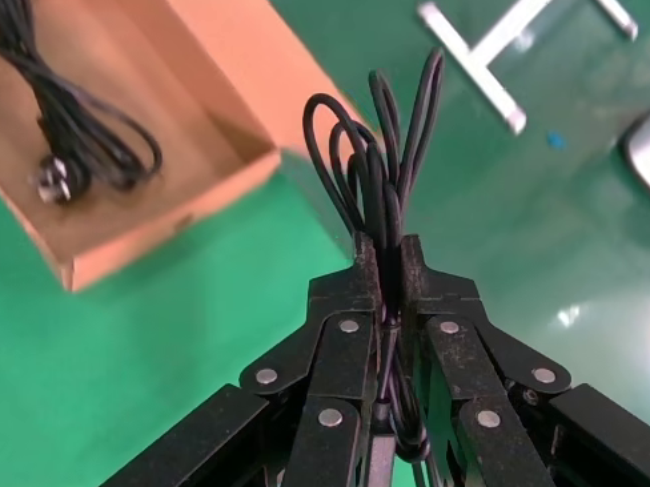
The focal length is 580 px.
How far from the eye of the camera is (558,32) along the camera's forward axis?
6.468 ft

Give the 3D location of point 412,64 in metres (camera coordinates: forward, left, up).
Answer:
(1.597, -0.242, 0.495)

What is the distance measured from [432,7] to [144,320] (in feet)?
5.15

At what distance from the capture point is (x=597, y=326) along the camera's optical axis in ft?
5.09

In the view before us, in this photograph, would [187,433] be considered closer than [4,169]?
Yes

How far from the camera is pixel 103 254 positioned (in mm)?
378

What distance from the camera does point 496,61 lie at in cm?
177.4

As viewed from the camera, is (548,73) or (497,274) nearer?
(497,274)

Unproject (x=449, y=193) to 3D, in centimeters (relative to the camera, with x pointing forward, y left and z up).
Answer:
(150.9, -32.6, 13.0)

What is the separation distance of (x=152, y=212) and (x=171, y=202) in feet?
0.05

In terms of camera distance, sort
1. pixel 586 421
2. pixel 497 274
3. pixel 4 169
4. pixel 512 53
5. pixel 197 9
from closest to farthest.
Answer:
pixel 586 421 < pixel 4 169 < pixel 197 9 < pixel 497 274 < pixel 512 53

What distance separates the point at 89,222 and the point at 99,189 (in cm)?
2.6

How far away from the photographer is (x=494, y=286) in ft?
4.79

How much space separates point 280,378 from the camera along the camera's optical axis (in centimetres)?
10.2

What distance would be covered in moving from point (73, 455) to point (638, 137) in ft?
6.22

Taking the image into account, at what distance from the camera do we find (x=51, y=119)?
0.41 metres

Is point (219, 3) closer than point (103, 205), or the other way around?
point (103, 205)

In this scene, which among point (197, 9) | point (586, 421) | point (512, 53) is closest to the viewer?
point (586, 421)

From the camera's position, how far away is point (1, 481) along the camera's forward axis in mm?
352

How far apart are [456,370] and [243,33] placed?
0.57 m

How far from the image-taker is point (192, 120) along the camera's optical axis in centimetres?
48.1

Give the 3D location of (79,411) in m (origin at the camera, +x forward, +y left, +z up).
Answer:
(0.381, 0.159, -0.109)

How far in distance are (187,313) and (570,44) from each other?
196.1 cm
